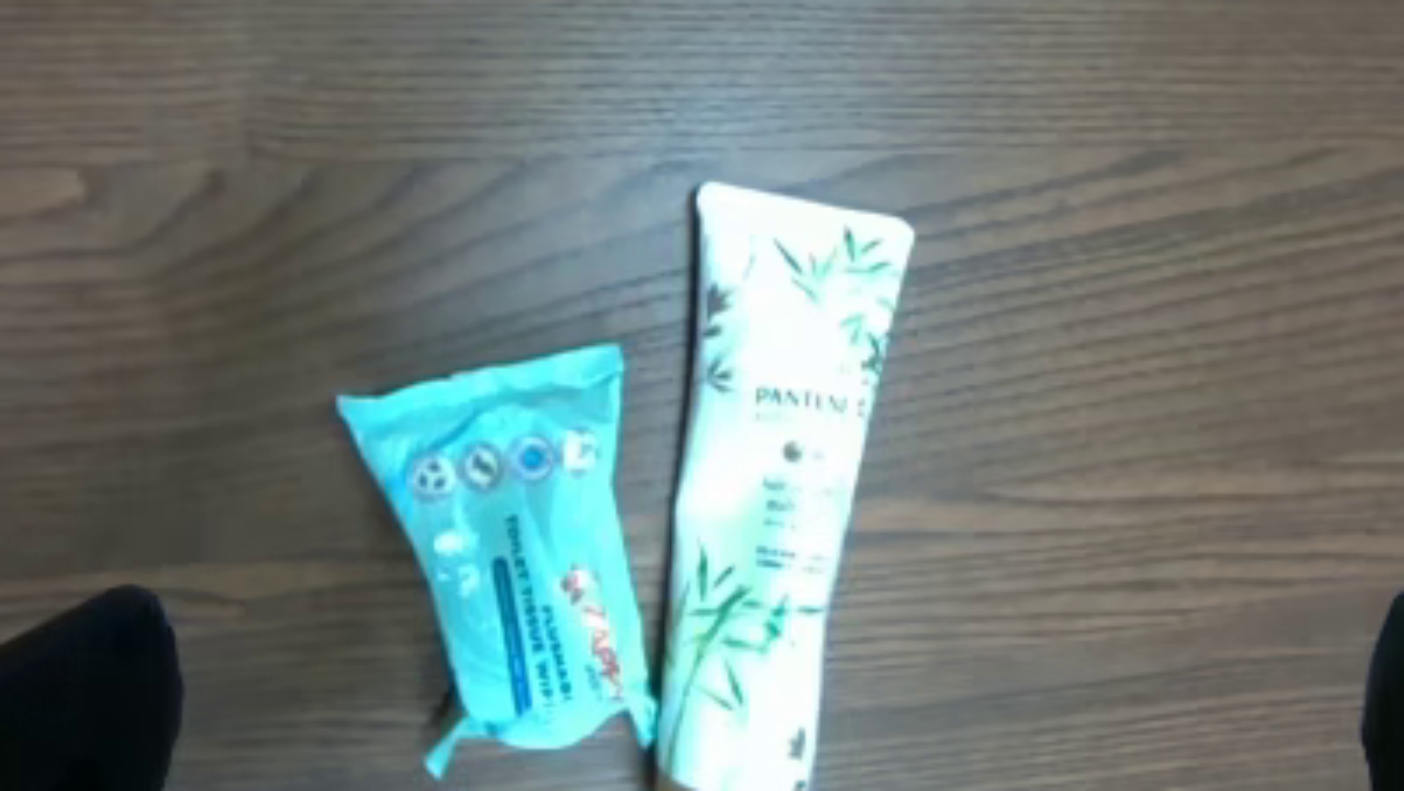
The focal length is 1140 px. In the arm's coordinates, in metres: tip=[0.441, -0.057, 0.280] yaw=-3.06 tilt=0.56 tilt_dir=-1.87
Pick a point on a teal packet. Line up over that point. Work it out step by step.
Teal packet: pixel (488, 442)
Going straight down, the gripper lands at: (557, 408)
Offset right in the image ~ -0.021 m
Offset up in the image ~ -0.010 m
Image right, in the arm's axes = (cos(yaw), sin(yaw)) = (cos(-3.06), sin(-3.06)) = (-0.997, -0.082)
Image up, in the arm's axes = (-sin(yaw), cos(yaw)) = (0.082, -0.997)
Move = offset right * image right + offset up * image up = -0.021 * (-0.997, -0.082) + (-0.010) * (0.082, -0.997) = (0.020, 0.012) m
Goal = tip + move = (0.441, -0.057) + (0.020, 0.012) = (0.461, -0.045) m
Length of the move = sqrt(0.020**2 + 0.012**2) = 0.023 m
Lined up before the move (within 0.02 m)? 0.023 >= 0.02, so no
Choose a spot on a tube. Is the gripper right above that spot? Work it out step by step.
Tube: pixel (800, 260)
Going straight down, the gripper lands at: (557, 408)
Offset right in the image ~ 0.077 m
Offset up in the image ~ 0.048 m
Image right, in the arm's axes = (cos(yaw), sin(yaw)) = (cos(-3.06), sin(-3.06)) = (-0.997, -0.082)
Image up, in the arm's axes = (-sin(yaw), cos(yaw)) = (0.082, -0.997)
Move = offset right * image right + offset up * image up = 0.077 * (-0.997, -0.082) + 0.048 * (0.082, -0.997) = (-0.073, -0.054) m
Goal = tip + move = (0.441, -0.057) + (-0.073, -0.054) = (0.368, -0.111) m
Length of the move = sqrt((-0.073)**2 + (-0.054)**2) = 0.091 m
Lined up (within 0.02 m)? 0.091 >= 0.02, so no
